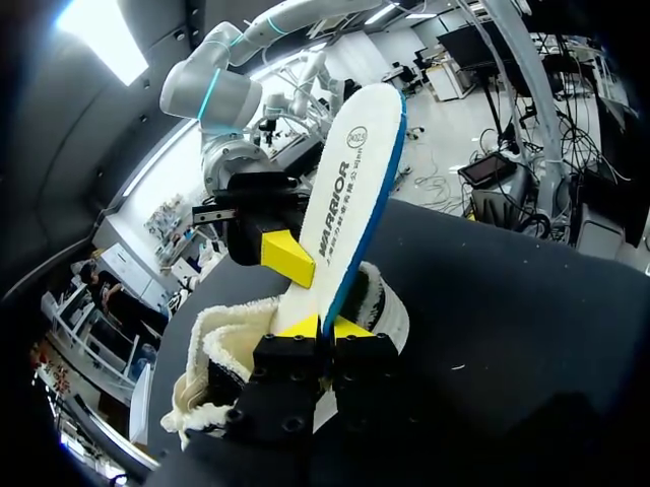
What depth would a depth sensor at the camera report for the surface at [284, 163] (millimeters)? Just the number. 1253
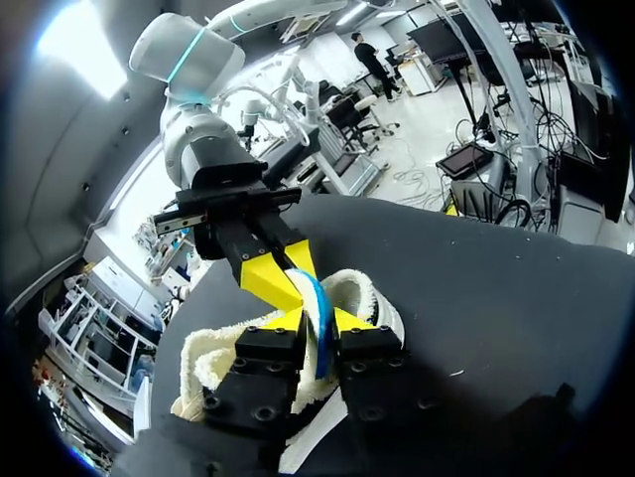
What depth would a depth sensor at the camera report for the surface at [425, 264] (millimeters)? Just the number. 159
